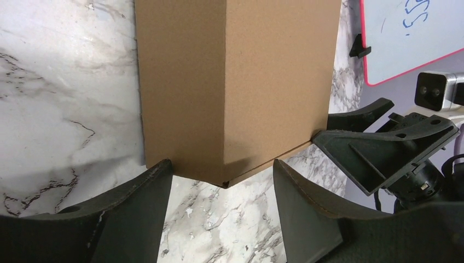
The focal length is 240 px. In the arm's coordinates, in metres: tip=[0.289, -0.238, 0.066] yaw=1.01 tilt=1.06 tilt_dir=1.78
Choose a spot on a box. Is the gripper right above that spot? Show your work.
Box: at (236, 56)
Spot straight below the gripper: (222, 164)
Offset right in the image ≈ -0.002 m
Offset up in the image ≈ 0.064 m
Image right, in the arm's axes = (cos(yaw), sin(yaw)) = (cos(1.01), sin(1.01)) = (0.532, 0.847)
Image up, in the arm's axes = (-sin(yaw), cos(yaw)) = (-0.847, 0.532)
Move = offset right * image right + offset up * image up = -0.002 * (0.532, 0.847) + 0.064 * (-0.847, 0.532) = (-0.055, 0.032) m
Target = tip + move = (0.289, -0.238) + (-0.055, 0.032) = (0.234, -0.206) m
Length of the move = sqrt((-0.055)^2 + 0.032^2) = 0.064 m
Lined up (within 0.02 m)? 0.064 >= 0.02, so no
